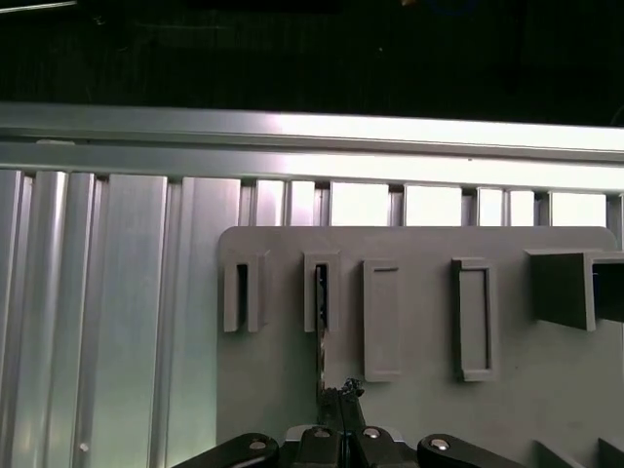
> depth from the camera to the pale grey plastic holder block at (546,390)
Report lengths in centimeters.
Approximately 19.6 cm
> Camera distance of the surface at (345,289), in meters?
Approximately 0.196 m
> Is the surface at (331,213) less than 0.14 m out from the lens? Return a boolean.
False
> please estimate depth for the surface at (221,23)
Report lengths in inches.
Approximately 40.1 in
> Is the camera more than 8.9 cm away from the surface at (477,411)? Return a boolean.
True
